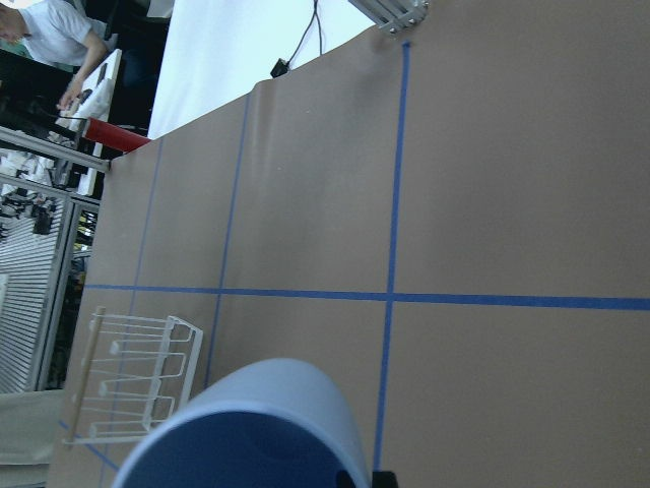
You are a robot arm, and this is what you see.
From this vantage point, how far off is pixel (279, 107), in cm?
83.5cm
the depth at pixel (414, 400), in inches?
20.3in
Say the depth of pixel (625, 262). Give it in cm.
39.6cm
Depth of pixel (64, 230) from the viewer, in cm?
187.9cm
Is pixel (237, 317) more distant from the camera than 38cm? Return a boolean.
True
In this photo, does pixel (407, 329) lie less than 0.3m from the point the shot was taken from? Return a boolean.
False
